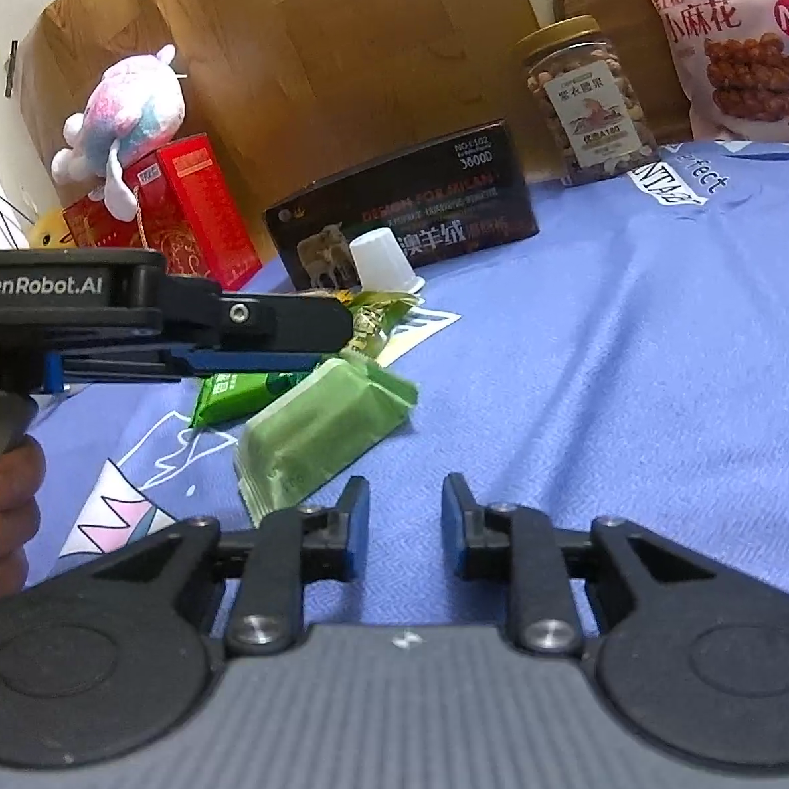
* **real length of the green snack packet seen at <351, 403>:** 3.2 inches.
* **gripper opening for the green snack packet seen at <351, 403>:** 1.5 inches.
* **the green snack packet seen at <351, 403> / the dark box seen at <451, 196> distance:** 8.0 inches.
